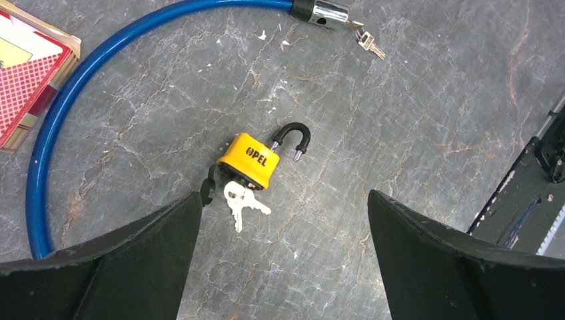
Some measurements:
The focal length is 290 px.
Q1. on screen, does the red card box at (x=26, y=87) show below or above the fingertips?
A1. above

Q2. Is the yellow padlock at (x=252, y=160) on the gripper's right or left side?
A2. left

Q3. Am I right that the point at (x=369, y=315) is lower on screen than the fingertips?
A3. yes

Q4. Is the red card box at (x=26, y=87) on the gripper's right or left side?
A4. left

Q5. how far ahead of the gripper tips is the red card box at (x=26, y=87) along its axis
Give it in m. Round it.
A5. 0.10 m

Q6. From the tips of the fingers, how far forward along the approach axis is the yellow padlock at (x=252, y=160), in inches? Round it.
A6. 3 in

